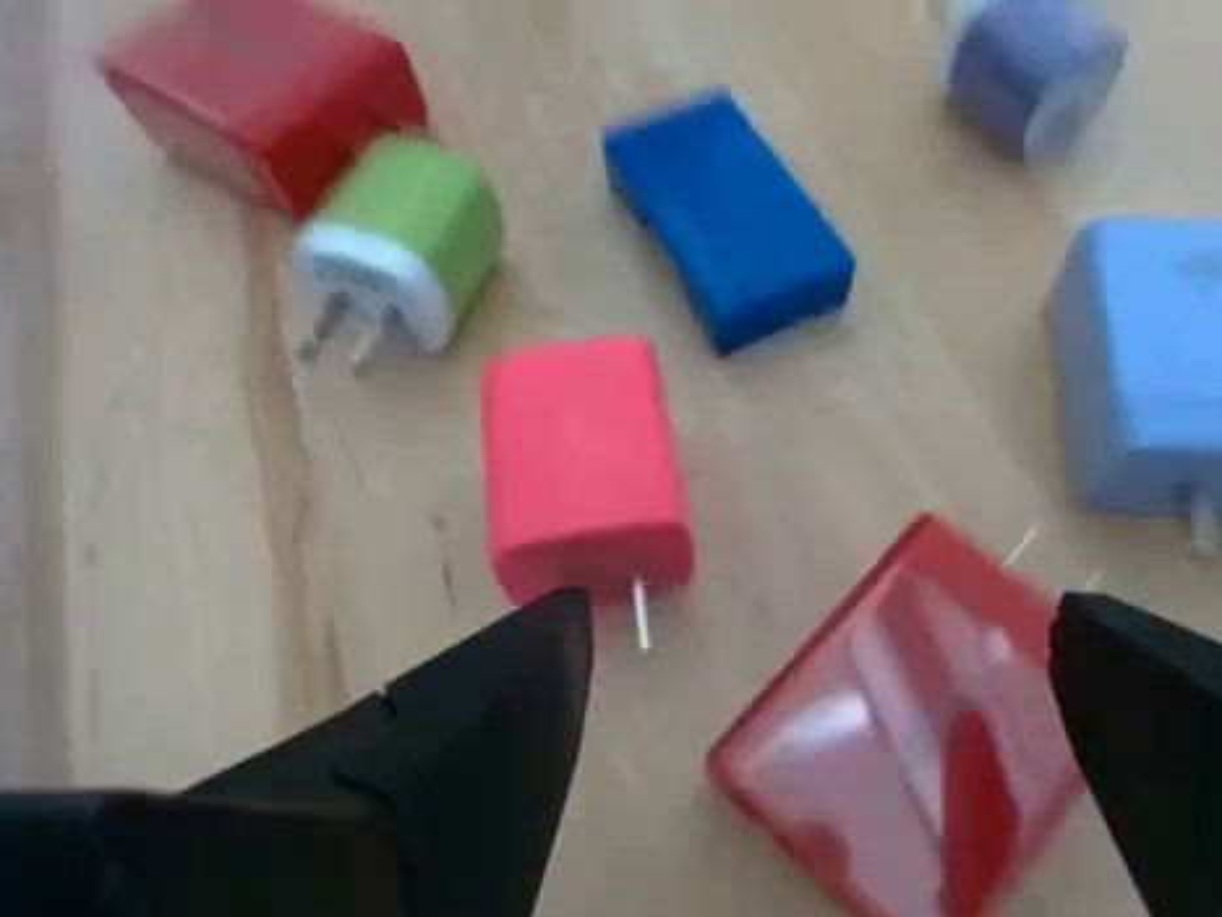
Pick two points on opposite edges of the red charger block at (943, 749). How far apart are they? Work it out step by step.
Physical size: about 4.4 cm
Edge pixels: (812, 632), (1048, 843)
Size in the image = sqrt((1048 - 812)^2 + (843 - 632)^2) = 317 px
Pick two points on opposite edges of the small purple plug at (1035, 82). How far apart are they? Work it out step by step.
Physical size: about 4.0 cm
Edge pixels: (946, 82), (1113, 82)
Size in the image = 1113 - 946 = 167 px
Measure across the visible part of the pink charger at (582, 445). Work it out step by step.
Physical size: about 4.7 cm
Edge pixels: (574, 339), (596, 602)
Size in the image = sqrt((596 - 574)^2 + (602 - 339)^2) = 264 px
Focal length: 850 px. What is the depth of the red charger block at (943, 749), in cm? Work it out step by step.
Distance from the camera = focal length * physical size / size in the image = 850 * 4.4 / 317 = 11.8 cm
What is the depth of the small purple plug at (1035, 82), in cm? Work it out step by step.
Distance from the camera = focal length * physical size / size in the image = 850 * 4.0 / 167 = 20.4 cm
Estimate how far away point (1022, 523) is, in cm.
16.8
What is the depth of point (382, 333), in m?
0.174
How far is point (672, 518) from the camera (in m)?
0.136
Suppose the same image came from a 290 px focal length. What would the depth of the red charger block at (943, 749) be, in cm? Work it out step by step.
Distance from the camera = focal length * physical size / size in the image = 290 * 4.4 / 317 = 4.0 cm
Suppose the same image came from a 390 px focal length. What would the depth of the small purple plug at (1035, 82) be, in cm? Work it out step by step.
Distance from the camera = focal length * physical size / size in the image = 390 * 4.0 / 167 = 9.3 cm
